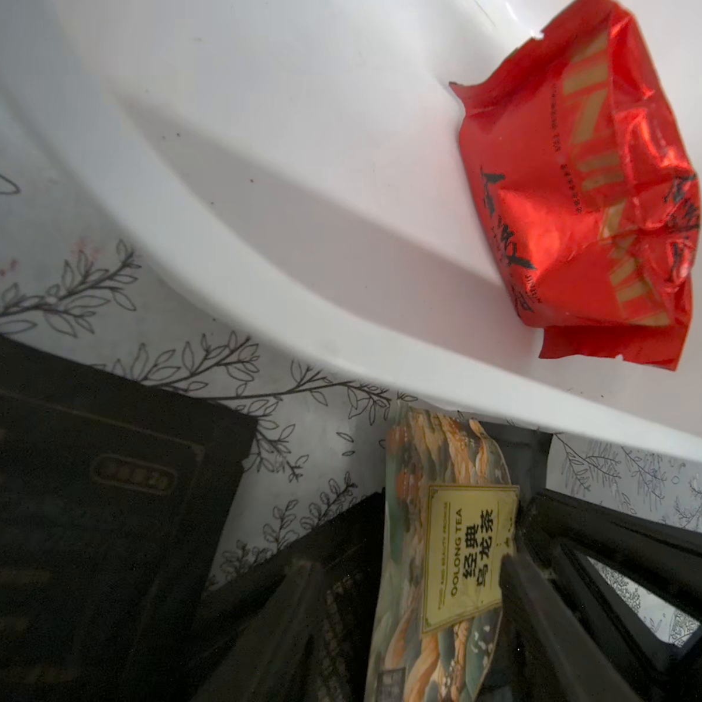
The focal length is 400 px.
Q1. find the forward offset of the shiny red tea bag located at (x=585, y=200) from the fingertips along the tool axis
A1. 5.4 cm

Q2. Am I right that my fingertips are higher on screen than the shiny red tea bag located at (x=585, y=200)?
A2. nope

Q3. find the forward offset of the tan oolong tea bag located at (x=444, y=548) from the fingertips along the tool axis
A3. 1.7 cm

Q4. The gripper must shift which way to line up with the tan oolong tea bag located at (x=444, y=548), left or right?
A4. right

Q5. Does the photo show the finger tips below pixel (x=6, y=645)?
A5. nope

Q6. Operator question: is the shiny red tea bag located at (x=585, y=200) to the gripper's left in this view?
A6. nope

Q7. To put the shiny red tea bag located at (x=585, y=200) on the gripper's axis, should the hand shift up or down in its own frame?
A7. up

